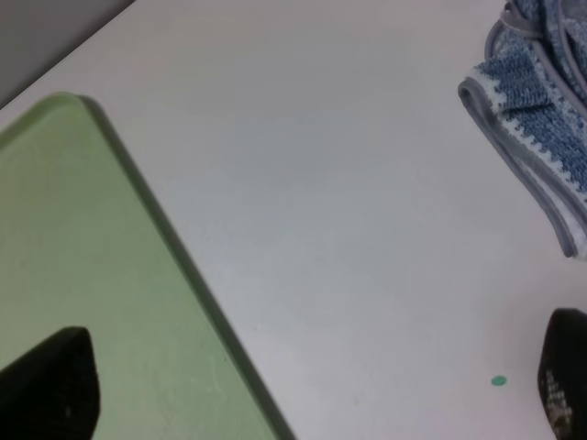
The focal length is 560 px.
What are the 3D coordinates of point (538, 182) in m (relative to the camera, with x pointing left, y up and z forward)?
(-0.148, 0.022, 0.339)

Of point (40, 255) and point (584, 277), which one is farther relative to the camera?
point (40, 255)

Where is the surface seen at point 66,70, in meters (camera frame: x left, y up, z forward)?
(0.211, 0.139, 0.526)

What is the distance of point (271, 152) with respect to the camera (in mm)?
433

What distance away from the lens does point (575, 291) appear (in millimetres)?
341

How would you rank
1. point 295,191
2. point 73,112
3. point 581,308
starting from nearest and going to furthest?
point 581,308
point 295,191
point 73,112

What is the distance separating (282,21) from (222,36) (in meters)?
0.06

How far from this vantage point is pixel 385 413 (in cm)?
36.1

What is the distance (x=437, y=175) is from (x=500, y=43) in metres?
0.10

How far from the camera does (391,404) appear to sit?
0.36 meters

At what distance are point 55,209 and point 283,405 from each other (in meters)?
0.27

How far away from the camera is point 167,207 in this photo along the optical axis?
0.45m

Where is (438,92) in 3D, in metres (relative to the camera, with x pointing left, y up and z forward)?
(-0.104, 0.090, 0.399)

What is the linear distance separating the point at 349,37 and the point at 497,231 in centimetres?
18.7

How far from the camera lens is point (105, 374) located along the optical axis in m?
0.43

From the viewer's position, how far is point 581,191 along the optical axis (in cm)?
32.0

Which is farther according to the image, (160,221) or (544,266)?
(160,221)

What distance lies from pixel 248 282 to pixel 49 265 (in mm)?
185

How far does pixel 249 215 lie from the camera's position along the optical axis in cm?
42.7

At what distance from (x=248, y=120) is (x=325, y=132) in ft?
0.22

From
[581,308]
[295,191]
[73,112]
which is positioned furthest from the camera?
[73,112]

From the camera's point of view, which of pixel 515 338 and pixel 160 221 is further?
pixel 160 221

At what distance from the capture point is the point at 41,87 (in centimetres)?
53.5
